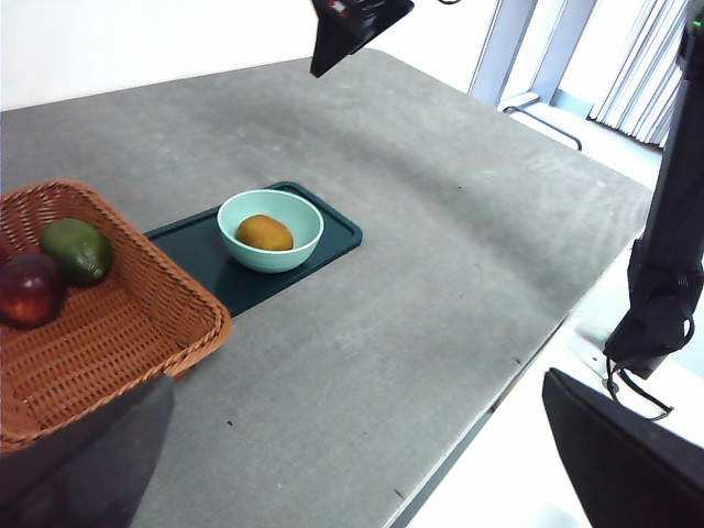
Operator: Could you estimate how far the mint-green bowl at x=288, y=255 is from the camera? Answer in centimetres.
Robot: 55.8 cm
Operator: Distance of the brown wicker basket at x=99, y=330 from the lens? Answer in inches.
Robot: 18.8 in
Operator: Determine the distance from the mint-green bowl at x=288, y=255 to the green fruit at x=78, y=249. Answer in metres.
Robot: 0.205 m
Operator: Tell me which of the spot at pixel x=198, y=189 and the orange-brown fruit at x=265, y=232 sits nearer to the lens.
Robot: the orange-brown fruit at x=265, y=232
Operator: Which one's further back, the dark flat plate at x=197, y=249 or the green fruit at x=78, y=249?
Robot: the dark flat plate
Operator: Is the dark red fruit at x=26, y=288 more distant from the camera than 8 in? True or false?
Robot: true
